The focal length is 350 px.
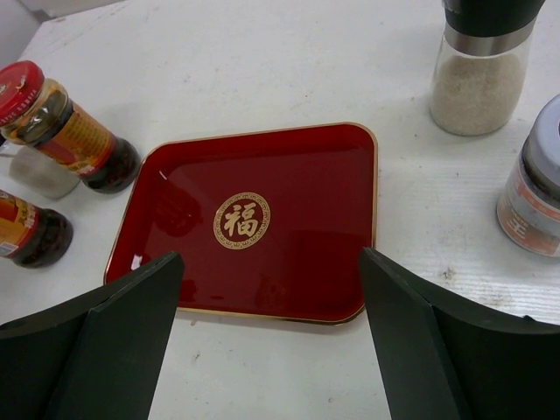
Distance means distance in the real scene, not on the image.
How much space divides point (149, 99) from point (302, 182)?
0.849 ft

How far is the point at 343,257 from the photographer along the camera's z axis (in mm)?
263

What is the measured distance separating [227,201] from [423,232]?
0.173 meters

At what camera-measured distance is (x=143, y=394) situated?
0.350 ft

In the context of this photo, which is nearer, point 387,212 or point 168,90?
point 387,212

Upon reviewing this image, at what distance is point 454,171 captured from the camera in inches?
10.44

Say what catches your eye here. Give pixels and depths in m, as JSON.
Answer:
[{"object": "short pale-capped jar", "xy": [535, 188], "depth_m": 0.174}, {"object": "tray", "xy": [306, 262], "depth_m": 0.271}]

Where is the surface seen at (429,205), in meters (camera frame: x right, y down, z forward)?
(0.112, -0.006, 0.261)

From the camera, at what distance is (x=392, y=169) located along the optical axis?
11.16 inches

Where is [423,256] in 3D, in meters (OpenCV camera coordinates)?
(0.102, 0.031, 0.246)

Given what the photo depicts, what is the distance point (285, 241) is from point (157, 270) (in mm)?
172

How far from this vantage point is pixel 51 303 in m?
0.344

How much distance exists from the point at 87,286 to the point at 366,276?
306 mm

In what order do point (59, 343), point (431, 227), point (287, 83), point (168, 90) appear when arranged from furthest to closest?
point (168, 90) → point (287, 83) → point (431, 227) → point (59, 343)

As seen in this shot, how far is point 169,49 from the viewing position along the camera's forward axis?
47.2 centimetres

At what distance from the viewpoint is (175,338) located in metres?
0.283

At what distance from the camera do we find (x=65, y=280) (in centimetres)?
35.1

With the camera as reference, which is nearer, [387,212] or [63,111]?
[387,212]
